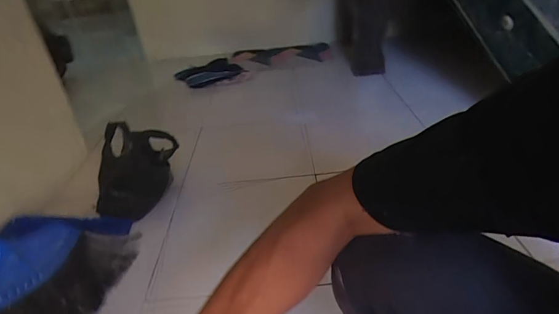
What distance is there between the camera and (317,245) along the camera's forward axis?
0.33m

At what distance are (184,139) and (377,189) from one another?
43.57 inches

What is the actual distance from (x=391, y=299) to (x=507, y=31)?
3.310ft

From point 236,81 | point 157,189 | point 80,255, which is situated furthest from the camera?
point 236,81

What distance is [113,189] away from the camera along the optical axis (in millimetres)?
932

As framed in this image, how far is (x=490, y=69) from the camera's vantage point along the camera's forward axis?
1446 millimetres

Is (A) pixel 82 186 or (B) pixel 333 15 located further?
(B) pixel 333 15

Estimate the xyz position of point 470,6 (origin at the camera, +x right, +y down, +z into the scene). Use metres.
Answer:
(0.571, -0.451, 1.116)

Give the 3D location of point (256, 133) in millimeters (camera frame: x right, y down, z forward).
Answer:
(-81, -83, 1304)

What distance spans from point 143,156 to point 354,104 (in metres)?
0.90

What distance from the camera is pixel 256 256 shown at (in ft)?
1.06

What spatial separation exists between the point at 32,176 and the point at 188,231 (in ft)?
2.47

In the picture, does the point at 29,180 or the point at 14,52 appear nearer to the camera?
the point at 14,52

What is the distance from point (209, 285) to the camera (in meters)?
0.82

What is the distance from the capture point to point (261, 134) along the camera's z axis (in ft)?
4.32

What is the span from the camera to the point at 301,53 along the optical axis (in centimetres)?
171.8

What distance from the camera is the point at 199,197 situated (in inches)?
41.01

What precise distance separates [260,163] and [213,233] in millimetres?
468

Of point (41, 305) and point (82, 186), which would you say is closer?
point (41, 305)

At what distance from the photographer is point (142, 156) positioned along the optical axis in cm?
91.9

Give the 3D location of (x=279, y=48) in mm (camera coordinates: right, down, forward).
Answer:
(1, -521, 1788)

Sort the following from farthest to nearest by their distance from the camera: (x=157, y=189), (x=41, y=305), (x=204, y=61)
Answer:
(x=204, y=61)
(x=157, y=189)
(x=41, y=305)

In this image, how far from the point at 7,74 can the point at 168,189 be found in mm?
624
